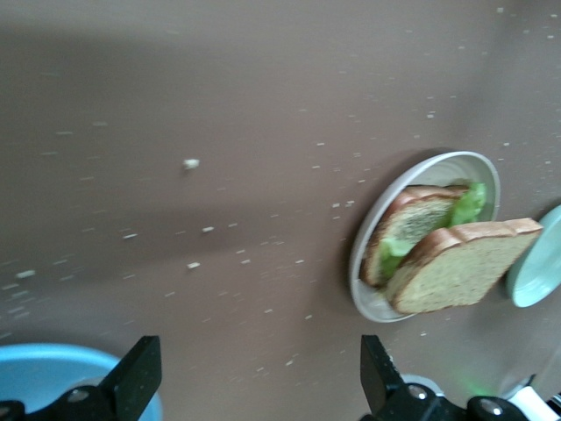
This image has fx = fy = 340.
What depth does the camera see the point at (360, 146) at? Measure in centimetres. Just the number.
27.8
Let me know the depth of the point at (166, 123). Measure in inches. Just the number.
7.9
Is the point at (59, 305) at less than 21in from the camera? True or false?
true
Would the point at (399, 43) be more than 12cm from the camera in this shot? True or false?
true
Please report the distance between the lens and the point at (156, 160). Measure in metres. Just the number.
0.207
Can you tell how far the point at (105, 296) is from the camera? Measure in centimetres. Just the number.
23.1
